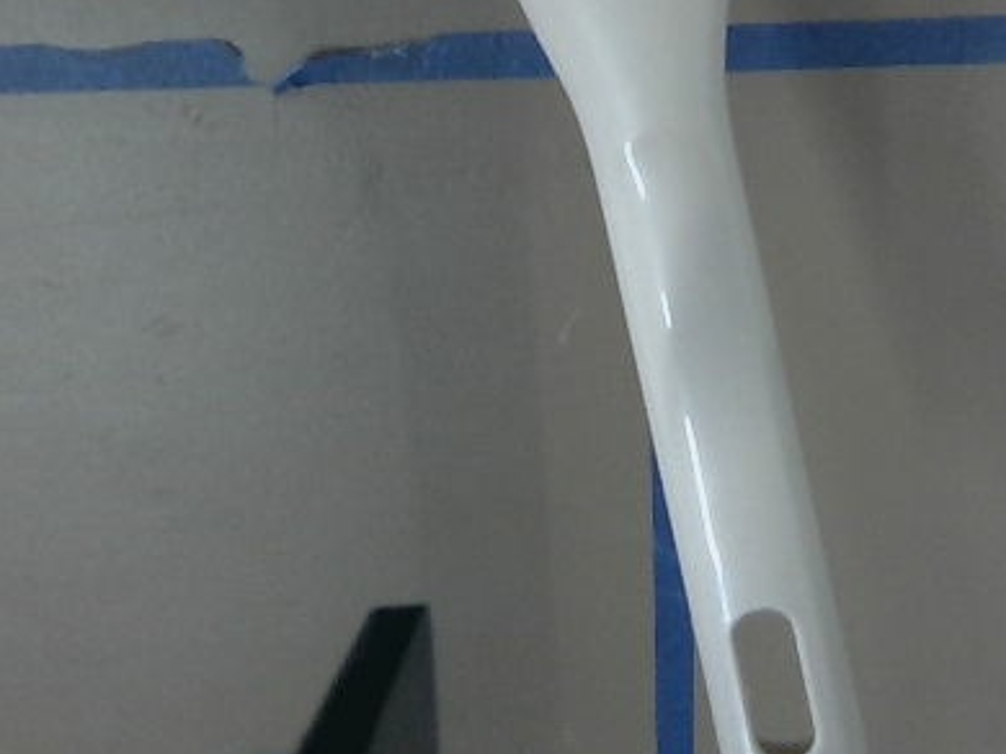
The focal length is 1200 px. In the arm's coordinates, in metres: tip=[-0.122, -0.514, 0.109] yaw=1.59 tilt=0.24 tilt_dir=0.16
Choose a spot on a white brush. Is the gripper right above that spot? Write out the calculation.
White brush: at (684, 311)
Where the gripper would land: (733, 509)
Error right in the picture ≈ -0.006 m
Error up in the picture ≈ 0.031 m
Picture right, in the arm's axes = (cos(yaw), sin(yaw)) = (cos(1.59), sin(1.59)) = (-0.019, 1.000)
Picture up, in the arm's axes = (-sin(yaw), cos(yaw)) = (-1.000, -0.019)
Move = error right · picture right + error up · picture up = -0.006 · (-0.019, 1.000) + 0.031 · (-1.000, -0.019) = (-0.031, -0.007) m
New position = tip + move = (-0.122, -0.514) + (-0.031, -0.007) = (-0.153, -0.521) m
Length of the move = √((-0.031)² + (-0.007)²) = 0.032 m
Lined up (within 0.02 m)? 0.032 ≥ 0.02, so no
